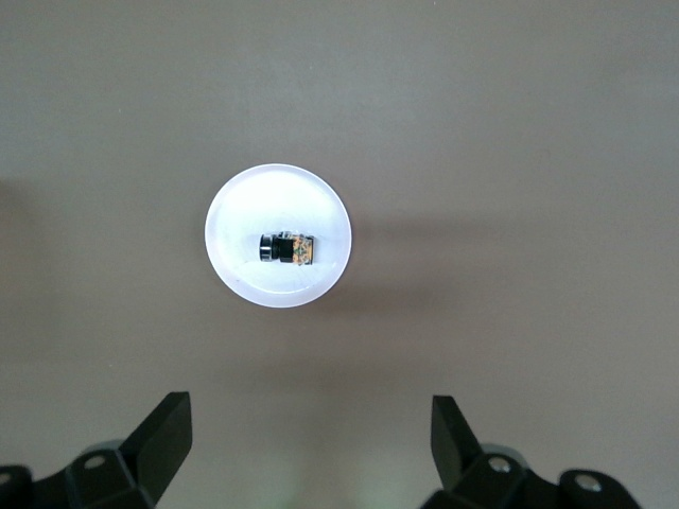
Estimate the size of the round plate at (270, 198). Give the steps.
Physical size: about 18.4 cm
Edge pixels: (205, 235), (350, 235)
Size in pixels = 350 - 205 = 145 px
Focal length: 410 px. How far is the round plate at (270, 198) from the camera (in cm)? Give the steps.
Depth = focal length * physical size / size in pixels = 410 * 18.4 / 145 = 52.0 cm
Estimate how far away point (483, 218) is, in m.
0.53
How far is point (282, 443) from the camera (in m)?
0.60
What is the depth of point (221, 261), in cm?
53.3
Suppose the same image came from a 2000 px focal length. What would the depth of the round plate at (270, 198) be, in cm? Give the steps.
Depth = focal length * physical size / size in pixels = 2000 * 18.4 / 145 = 253.8 cm
